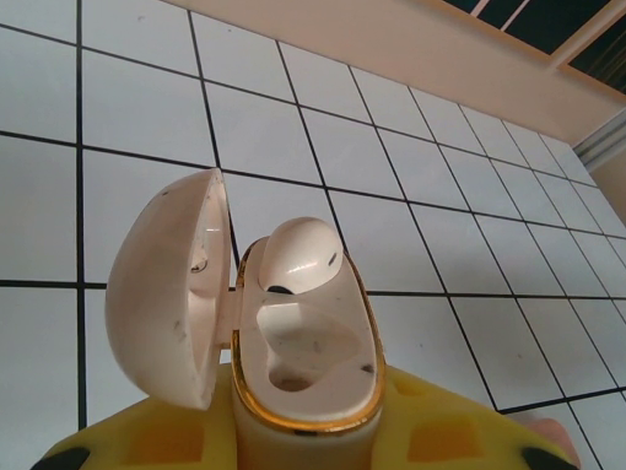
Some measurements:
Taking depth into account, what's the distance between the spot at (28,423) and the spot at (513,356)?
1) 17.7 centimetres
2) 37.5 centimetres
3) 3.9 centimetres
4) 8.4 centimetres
2
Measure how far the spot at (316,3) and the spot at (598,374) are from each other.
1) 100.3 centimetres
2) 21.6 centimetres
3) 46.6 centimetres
3
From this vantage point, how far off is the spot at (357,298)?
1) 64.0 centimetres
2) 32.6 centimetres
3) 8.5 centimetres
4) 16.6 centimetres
3
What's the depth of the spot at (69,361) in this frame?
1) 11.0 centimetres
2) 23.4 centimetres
2
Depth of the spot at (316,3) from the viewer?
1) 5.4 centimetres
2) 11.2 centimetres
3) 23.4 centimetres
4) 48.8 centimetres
4
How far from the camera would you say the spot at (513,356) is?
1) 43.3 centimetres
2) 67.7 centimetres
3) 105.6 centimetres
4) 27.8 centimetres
1
